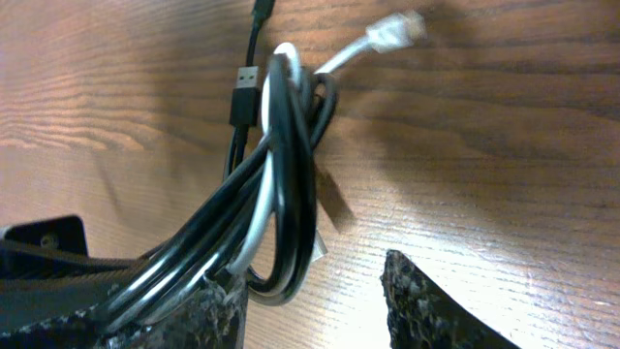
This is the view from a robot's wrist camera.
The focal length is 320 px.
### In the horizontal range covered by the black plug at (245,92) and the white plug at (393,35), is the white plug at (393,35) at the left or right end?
right

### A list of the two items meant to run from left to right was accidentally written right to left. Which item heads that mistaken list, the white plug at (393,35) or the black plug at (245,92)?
the white plug

